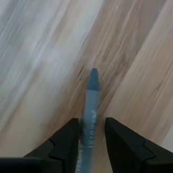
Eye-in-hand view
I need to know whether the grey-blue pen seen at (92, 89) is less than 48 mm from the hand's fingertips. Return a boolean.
True
